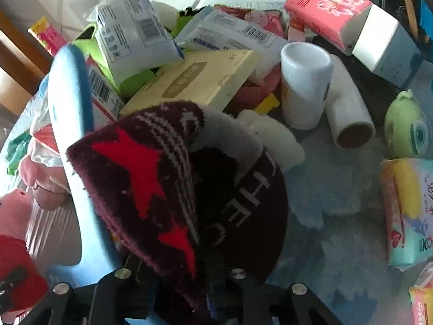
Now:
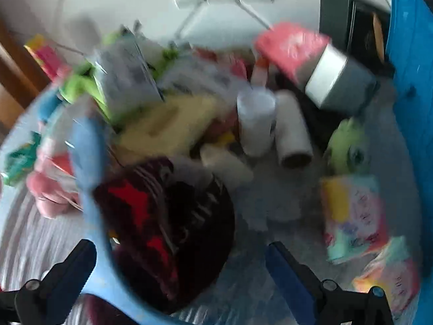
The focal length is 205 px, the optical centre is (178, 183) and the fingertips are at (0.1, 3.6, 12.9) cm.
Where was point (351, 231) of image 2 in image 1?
[423, 227]
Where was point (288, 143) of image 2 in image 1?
[346, 113]
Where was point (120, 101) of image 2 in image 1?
[126, 61]
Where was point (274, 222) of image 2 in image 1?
[331, 216]
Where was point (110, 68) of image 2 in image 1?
[112, 22]
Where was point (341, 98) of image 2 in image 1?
[393, 64]
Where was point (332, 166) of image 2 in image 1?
[393, 147]
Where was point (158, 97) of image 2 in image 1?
[176, 55]
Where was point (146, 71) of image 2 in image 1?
[159, 24]
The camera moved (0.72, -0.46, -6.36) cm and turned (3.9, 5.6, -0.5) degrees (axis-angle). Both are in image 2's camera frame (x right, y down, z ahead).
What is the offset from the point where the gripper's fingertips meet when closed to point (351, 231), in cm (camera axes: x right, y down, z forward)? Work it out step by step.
In image 1: (423, 227)
Lens distortion: too large to triangulate
Estimated depth ≈ 13.8 cm
Right of the camera ≈ 16.4 cm
Down from the camera ≈ 4.6 cm
From the fingertips = (right, down, depth) − fingertips = (16.4, 4.6, 13.8) − (0.1, 3.6, 12.9) = (16.3, 1.0, 0.9) cm
Between the fingers? no
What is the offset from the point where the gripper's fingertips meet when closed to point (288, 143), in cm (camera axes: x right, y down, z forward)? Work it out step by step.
In image 1: (346, 113)
Lens distortion: too large to triangulate
Estimated depth ≈ 20.7 cm
Right of the camera ≈ 12.6 cm
Down from the camera ≈ -4.6 cm
From the fingertips = (right, down, depth) − fingertips = (12.6, -4.6, 20.7) − (0.1, 3.6, 12.9) = (12.5, -8.2, 7.8) cm
Between the fingers? no
